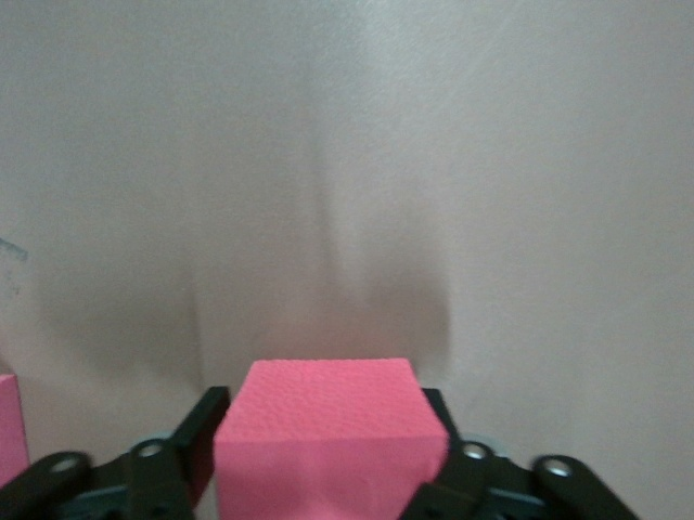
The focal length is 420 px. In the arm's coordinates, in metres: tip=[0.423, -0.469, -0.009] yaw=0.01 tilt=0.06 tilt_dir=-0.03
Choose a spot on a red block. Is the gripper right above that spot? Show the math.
Red block: at (331, 434)
Spot straight below the gripper: (324, 421)
Gap right in the picture ≈ 0.002 m
Gap up in the picture ≈ 0.025 m, after correcting for the viewing angle (in raw pixels, the point is below the landing spot)
Picture right, in the arm's axes = (cos(yaw), sin(yaw)) = (cos(0.01), sin(0.01)) = (1.000, 0.010)
Picture up, in the arm's axes = (-sin(yaw), cos(yaw)) = (-0.010, 1.000)
Move = gap right × picture right + gap up × picture up = 0.002 × (1.000, 0.010) + 0.025 × (-0.010, 1.000) = (0.002, 0.025) m
Goal = tip + move = (0.423, -0.469) + (0.002, 0.025) = (0.425, -0.444) m
Length of the move = √(0.002² + 0.025²) = 0.025 m
Lined up (within 0.02 m)? 0.025 ≥ 0.02, so no
